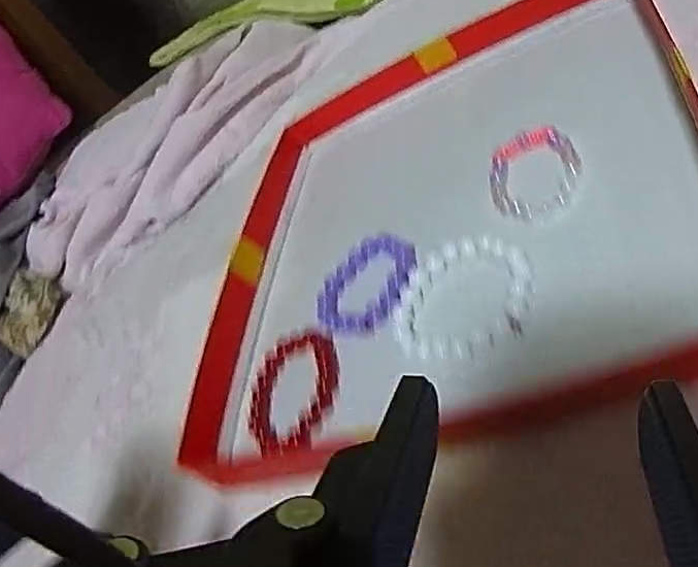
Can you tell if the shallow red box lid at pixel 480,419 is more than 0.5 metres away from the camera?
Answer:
No
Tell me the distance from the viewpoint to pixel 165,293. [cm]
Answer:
50.2
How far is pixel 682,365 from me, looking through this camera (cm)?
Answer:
17.2
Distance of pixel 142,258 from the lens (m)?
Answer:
0.632
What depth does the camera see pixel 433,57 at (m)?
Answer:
0.392
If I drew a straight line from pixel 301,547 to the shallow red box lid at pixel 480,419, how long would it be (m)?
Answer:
0.137
